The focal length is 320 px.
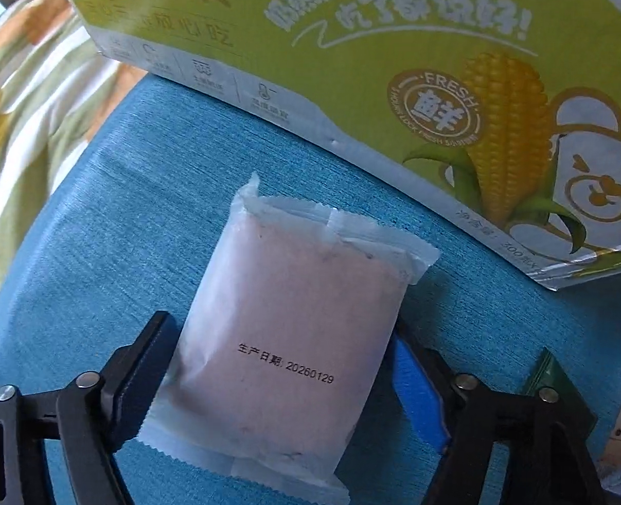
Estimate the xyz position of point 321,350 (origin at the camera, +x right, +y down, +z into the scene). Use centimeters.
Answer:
(0.4, 2.9, 9.1)

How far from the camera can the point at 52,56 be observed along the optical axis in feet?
1.073

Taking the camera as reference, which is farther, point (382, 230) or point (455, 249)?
point (455, 249)

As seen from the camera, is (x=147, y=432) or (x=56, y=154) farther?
(x=56, y=154)

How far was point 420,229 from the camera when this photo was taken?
0.129 meters

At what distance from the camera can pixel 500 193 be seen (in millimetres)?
93

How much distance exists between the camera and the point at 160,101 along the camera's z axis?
0.135 meters

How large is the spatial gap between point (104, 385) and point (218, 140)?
0.110 meters

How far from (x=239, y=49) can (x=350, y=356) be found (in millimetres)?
109

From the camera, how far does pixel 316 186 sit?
0.130 metres

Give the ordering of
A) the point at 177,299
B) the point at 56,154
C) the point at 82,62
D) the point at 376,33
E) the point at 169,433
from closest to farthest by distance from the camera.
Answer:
the point at 376,33, the point at 169,433, the point at 177,299, the point at 56,154, the point at 82,62

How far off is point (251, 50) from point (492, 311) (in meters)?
0.143

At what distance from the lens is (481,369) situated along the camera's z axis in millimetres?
118

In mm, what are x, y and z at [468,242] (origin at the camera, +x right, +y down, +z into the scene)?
(71, -4, 130)

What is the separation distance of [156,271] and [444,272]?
0.390ft

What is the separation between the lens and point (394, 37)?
6.1 cm

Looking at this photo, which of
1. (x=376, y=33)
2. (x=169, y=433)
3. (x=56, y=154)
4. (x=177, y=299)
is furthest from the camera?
(x=56, y=154)

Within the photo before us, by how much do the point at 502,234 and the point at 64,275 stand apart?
19.1 cm

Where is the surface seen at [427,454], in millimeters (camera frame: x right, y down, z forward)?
(52, 85, 108)

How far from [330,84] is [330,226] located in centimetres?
4.6

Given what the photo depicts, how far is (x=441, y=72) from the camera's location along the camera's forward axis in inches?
2.52

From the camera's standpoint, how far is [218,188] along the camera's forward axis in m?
0.127

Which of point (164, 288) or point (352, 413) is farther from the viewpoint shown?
point (164, 288)
